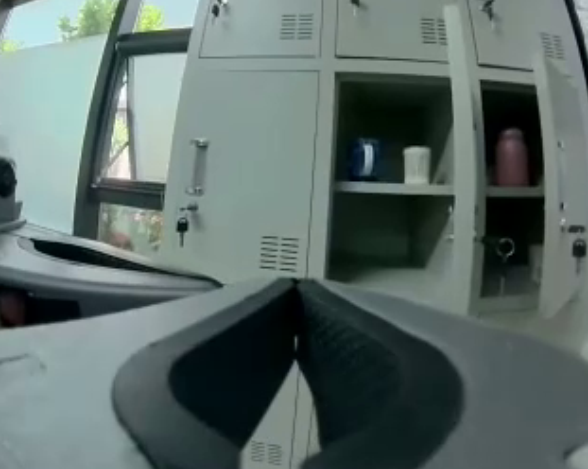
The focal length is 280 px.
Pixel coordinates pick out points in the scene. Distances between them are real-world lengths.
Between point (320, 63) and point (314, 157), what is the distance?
18.9cm

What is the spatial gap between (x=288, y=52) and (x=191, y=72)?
8.35 inches

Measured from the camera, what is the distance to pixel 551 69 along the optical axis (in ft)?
1.05

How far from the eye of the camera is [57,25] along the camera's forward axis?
139.3cm

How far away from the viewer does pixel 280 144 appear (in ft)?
1.66

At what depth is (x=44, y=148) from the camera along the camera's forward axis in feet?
4.79

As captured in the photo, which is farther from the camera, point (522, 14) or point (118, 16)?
point (118, 16)

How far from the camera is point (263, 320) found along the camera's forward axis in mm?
98

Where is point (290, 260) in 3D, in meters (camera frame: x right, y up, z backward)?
(-0.007, -0.046, -0.535)

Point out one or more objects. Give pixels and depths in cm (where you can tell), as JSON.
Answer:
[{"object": "single pink bottle", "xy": [509, 157], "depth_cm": 53.6}, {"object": "open door", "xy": [568, 161]}, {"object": "grey locker bank", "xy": [261, 123], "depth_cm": 50.6}, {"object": "blue cup", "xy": [367, 157], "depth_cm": 53.5}, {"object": "white cup", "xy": [415, 161], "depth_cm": 54.5}]

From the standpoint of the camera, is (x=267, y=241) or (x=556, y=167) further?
(x=267, y=241)

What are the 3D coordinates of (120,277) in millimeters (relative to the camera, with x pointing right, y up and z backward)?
(-66, -20, -106)

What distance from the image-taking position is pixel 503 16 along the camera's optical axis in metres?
0.41

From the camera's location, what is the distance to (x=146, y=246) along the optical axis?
1389mm

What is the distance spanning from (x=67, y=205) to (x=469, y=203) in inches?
75.99

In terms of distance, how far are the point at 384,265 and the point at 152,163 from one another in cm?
120.4

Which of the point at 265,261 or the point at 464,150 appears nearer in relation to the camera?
the point at 464,150

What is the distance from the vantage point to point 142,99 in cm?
131.4
